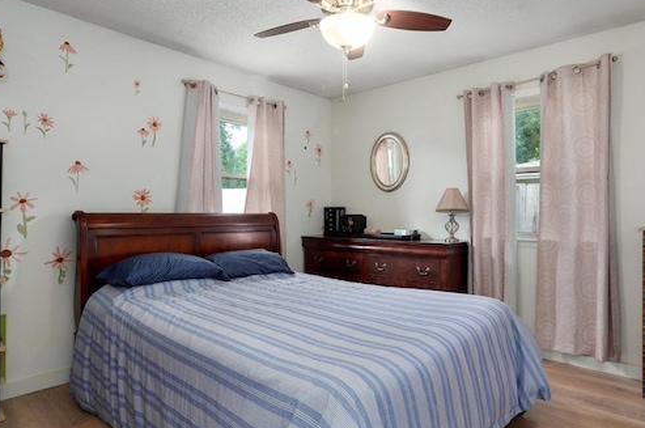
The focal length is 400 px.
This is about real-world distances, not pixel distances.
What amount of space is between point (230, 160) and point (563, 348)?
3.28 meters

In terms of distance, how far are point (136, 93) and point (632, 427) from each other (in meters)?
3.95

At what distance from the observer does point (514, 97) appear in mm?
3431

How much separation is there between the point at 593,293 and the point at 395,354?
2317mm

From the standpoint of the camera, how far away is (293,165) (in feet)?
14.4

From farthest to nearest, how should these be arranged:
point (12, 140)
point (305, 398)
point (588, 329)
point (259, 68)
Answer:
point (259, 68) > point (588, 329) > point (12, 140) > point (305, 398)

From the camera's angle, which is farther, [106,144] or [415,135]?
[415,135]

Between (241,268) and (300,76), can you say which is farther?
(300,76)

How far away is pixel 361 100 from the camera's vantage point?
4547 mm

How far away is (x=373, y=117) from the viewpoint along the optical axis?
14.5ft

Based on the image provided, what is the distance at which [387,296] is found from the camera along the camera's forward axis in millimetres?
2433

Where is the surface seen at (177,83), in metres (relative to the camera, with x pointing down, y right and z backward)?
(-1.12, -1.25, -3.36)

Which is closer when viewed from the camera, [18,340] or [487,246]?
[18,340]

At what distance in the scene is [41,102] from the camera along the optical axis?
2650mm

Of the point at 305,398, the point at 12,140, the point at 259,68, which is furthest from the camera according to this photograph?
the point at 259,68

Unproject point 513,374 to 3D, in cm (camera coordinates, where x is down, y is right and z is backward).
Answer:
(85, 101, -211)

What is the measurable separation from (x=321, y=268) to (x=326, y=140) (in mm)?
1569

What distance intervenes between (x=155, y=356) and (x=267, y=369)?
2.45 ft

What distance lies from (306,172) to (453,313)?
284 cm

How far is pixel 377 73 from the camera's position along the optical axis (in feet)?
12.9

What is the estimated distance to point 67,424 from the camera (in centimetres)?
224

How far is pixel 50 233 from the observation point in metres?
2.71

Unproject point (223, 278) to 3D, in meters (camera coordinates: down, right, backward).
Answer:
(0.47, -0.73, -2.91)
